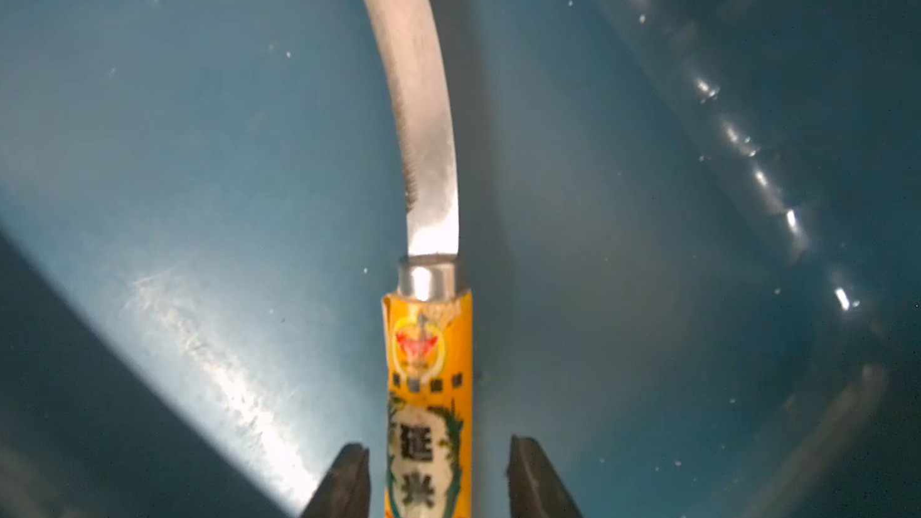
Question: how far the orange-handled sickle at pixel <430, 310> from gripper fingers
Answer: Roughly 3.2 cm

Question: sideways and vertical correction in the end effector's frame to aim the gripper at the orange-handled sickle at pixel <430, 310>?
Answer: Left by 0.3 cm and up by 2.5 cm

